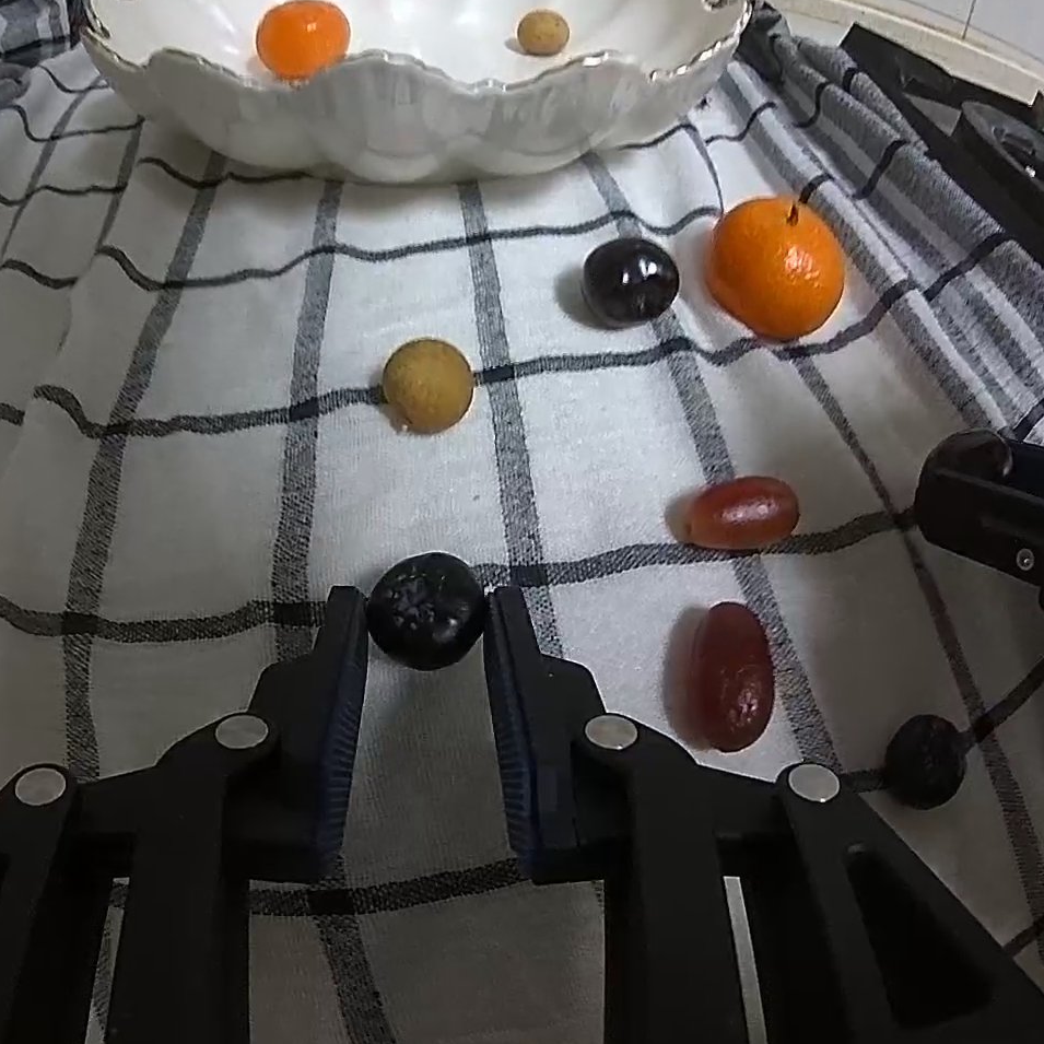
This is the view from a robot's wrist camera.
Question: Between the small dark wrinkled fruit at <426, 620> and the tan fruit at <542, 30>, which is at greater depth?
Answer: The tan fruit is further.

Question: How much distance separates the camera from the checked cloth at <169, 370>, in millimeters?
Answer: Looks like 182 millimeters.

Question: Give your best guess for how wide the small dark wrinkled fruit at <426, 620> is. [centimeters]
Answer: Something like 2.2 centimeters.

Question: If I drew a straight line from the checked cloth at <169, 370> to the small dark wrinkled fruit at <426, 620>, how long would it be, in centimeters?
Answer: That's roughly 11.2 centimeters.

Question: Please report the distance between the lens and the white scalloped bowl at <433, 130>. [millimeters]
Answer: 179 millimeters.

